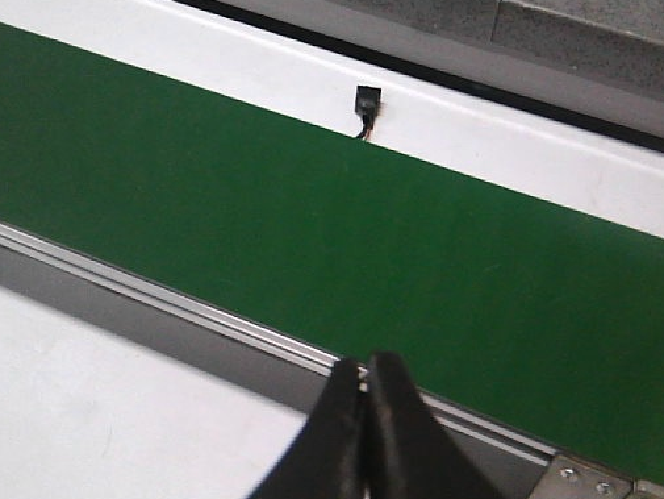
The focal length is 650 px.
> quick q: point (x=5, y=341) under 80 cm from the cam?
yes
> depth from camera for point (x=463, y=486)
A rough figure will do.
7 cm
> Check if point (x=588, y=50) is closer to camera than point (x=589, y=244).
no
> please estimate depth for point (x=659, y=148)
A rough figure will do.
52 cm
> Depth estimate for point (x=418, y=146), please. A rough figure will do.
51 cm
